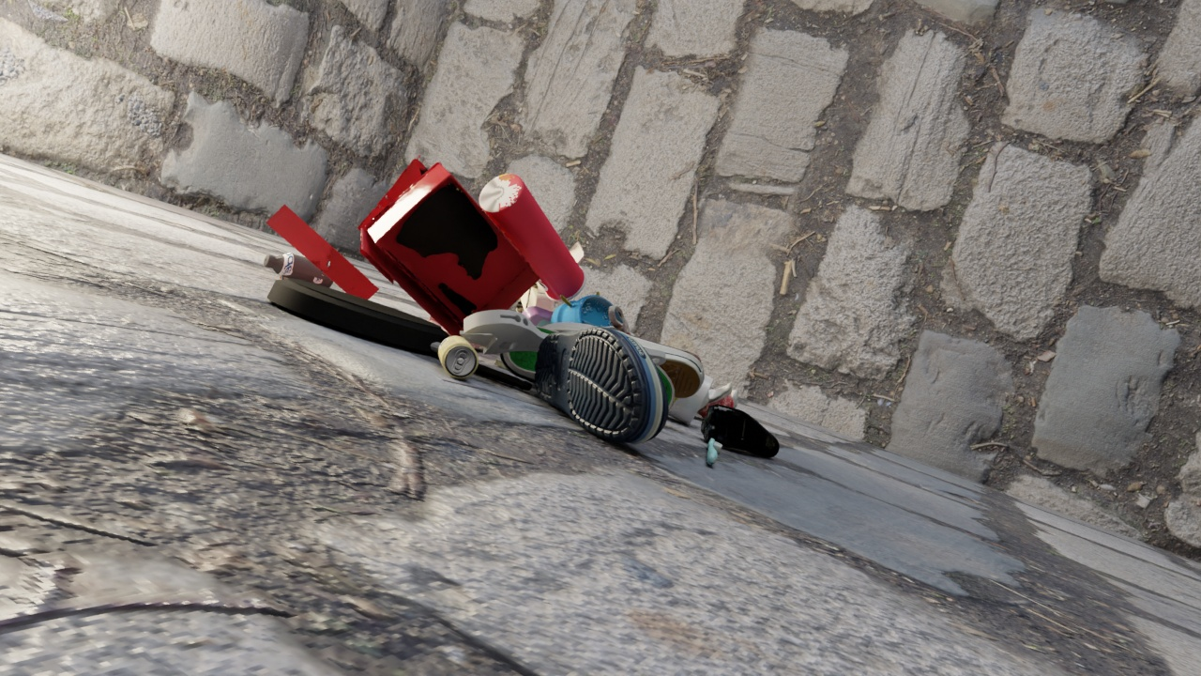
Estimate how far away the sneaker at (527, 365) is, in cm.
112.0
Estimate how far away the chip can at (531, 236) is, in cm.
124.4
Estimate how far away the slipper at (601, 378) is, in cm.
90.3
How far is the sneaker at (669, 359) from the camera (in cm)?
118.4
